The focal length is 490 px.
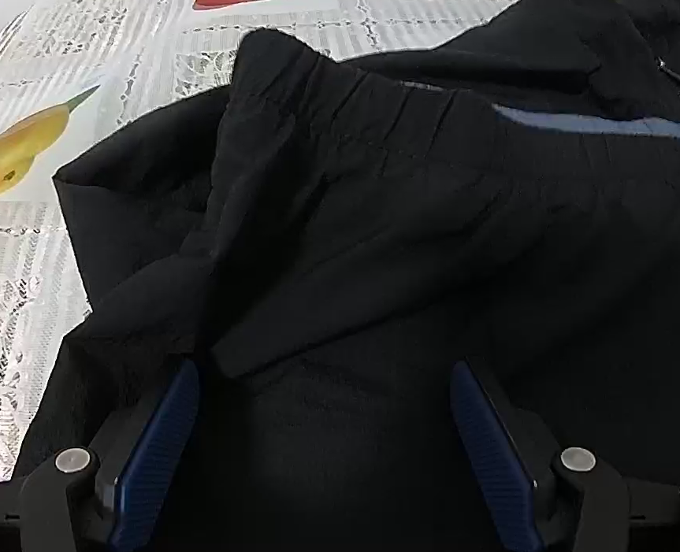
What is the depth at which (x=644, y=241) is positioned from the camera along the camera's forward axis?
0.13 meters

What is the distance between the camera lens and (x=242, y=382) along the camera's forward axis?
121mm

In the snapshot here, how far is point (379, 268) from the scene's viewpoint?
127mm

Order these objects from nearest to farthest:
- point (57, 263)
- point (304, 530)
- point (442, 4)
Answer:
point (304, 530), point (57, 263), point (442, 4)

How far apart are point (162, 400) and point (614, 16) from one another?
226 millimetres

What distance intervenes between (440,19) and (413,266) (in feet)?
0.59

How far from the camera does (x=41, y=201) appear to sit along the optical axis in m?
0.17

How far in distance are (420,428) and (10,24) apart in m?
0.37

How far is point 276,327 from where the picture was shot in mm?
123

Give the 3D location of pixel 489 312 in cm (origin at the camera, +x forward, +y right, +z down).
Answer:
(13.0, 4.2, 1.0)

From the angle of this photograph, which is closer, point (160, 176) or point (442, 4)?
point (160, 176)

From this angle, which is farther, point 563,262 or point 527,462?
point 563,262

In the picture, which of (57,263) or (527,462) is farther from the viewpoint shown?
(57,263)

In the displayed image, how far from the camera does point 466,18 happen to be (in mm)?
237

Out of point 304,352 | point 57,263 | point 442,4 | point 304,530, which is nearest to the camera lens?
point 304,530

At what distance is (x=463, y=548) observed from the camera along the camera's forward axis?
0.322 ft

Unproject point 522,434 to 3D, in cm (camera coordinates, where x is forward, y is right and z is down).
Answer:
(8.1, 3.3, 2.9)

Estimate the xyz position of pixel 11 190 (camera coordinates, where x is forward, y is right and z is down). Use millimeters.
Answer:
(168, -139, -34)

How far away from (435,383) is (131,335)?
0.251 feet

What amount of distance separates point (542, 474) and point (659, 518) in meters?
0.02

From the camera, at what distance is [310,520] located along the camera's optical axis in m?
0.10

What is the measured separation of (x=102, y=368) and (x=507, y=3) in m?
0.29

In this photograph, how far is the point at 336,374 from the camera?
0.12 meters
